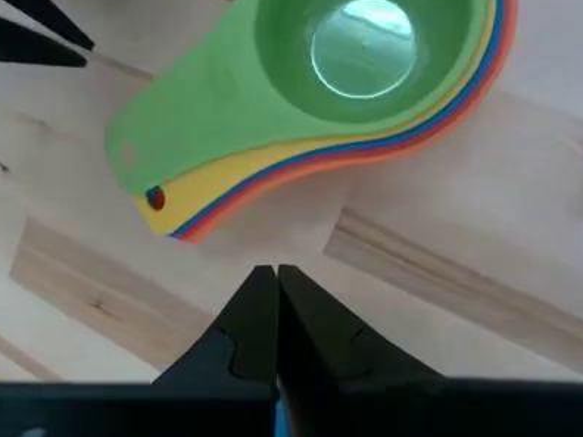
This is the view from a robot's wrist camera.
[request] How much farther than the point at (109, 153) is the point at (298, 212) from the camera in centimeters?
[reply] 4.4
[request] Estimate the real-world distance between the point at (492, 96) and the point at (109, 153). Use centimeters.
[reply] 14.7
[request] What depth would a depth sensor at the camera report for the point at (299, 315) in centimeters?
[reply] 8.0
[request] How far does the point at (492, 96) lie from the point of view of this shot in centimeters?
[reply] 19.3
